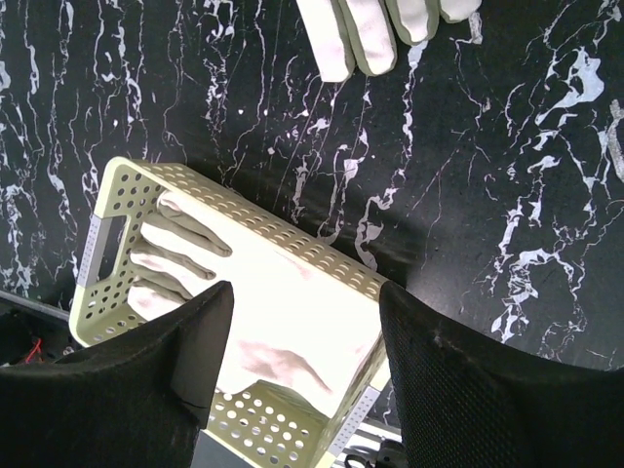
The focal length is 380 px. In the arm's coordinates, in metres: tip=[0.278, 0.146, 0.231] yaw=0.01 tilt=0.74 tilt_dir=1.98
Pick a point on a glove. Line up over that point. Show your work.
Glove: at (283, 319)
Going straight down, the gripper lands at: (387, 217)
Gap right in the image ≈ -0.088 m
Gap up in the image ≈ -0.097 m
Image right, in the arm's axes = (cos(yaw), sin(yaw)) = (cos(0.01), sin(0.01)) = (1.000, 0.010)
Image up, in the arm's axes = (-sin(yaw), cos(yaw)) = (-0.010, 1.000)
Move = gap right × image right + gap up × image up = -0.088 × (1.000, 0.010) + (-0.097) × (-0.010, 1.000) = (-0.087, -0.098) m
Goal = tip + move = (0.278, 0.146) + (-0.087, -0.098) = (0.191, 0.048) m
Distance to move = √((-0.087)² + (-0.098)²) = 0.131 m
Lined up before the move (within 0.02 m)? 0.131 ≥ 0.02, so no
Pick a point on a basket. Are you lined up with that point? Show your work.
Basket: at (267, 424)
Going straight down, the gripper lands at: (387, 217)
Gap right in the image ≈ -0.106 m
Gap up in the image ≈ -0.216 m
Image right, in the arm's axes = (cos(yaw), sin(yaw)) = (cos(0.01), sin(0.01)) = (1.000, 0.010)
Image up, in the arm's axes = (-sin(yaw), cos(yaw)) = (-0.010, 1.000)
Move = gap right × image right + gap up × image up = -0.106 × (1.000, 0.010) + (-0.216) × (-0.010, 1.000) = (-0.104, -0.217) m
Goal = tip + move = (0.278, 0.146) + (-0.104, -0.217) = (0.174, -0.071) m
Distance to move = √((-0.104)² + (-0.217)²) = 0.241 m
Lined up (within 0.02 m)? 0.241 ≥ 0.02, so no
